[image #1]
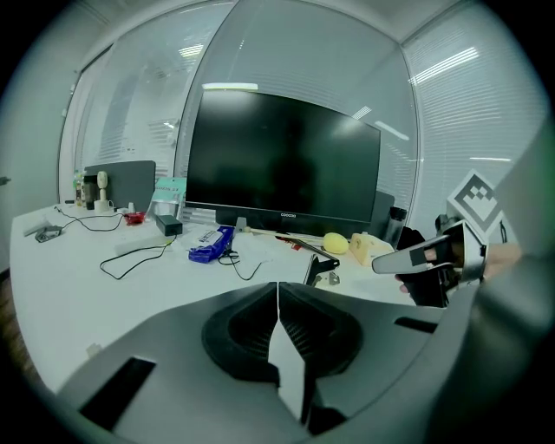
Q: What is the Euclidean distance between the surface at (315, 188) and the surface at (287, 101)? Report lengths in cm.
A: Roughly 27.2 cm.
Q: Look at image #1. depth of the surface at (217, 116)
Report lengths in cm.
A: About 28.9 cm from the camera.
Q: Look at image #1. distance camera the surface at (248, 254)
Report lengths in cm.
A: About 32.1 cm from the camera.
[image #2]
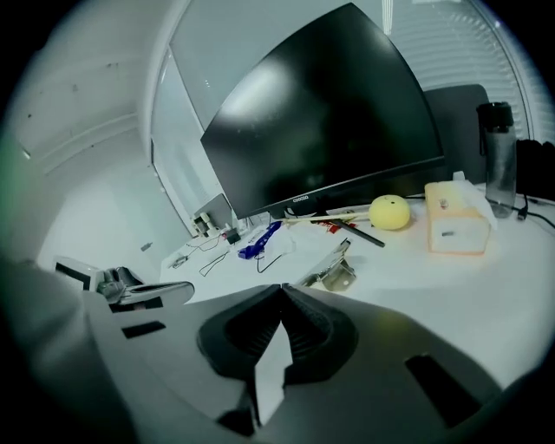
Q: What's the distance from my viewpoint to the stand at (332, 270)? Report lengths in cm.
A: Somewhere near 19.6 cm.
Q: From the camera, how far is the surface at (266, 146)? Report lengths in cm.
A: 29.8 cm or so.
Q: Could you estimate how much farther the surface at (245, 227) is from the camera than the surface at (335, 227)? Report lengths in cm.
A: It's 32.6 cm deeper.
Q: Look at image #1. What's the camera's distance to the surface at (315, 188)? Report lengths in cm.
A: Estimated at 36.6 cm.
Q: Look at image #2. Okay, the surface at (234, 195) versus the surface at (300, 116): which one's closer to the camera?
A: That's the surface at (300, 116).
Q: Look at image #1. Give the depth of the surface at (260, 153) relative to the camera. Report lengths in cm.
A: Roughly 32.9 cm from the viewpoint.
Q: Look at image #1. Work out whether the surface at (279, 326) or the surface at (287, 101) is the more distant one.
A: I think the surface at (287, 101).
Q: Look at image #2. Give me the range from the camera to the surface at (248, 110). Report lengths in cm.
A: Somewhere near 26.9 cm.
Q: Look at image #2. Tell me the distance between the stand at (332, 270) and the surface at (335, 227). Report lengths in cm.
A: 15.4 cm
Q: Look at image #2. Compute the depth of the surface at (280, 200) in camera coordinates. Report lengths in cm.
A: I'd estimate 35.4 cm.
